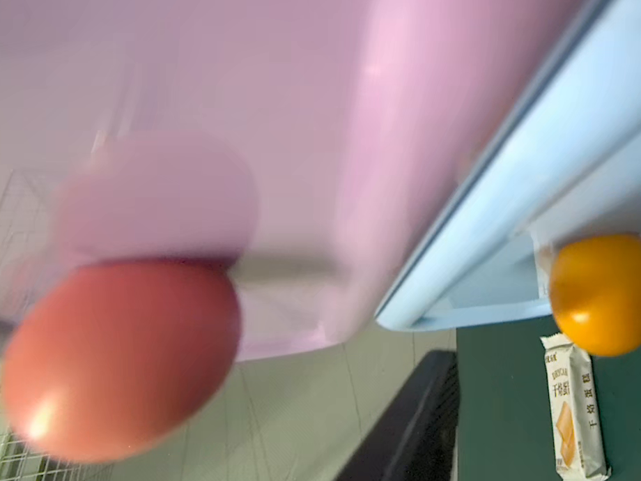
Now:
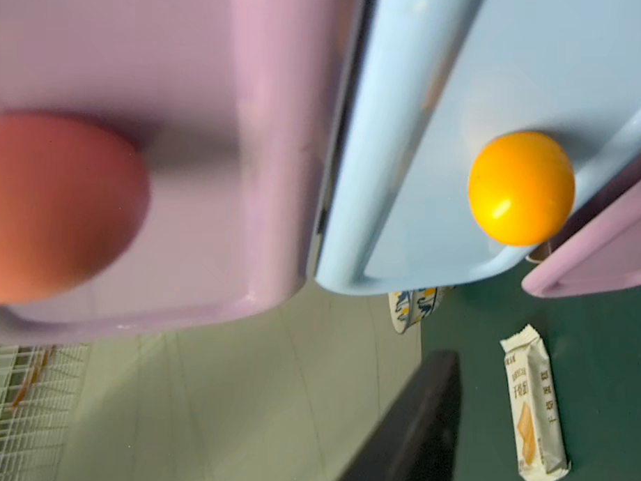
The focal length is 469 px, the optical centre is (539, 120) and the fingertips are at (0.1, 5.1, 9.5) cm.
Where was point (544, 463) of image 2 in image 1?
[583, 467]
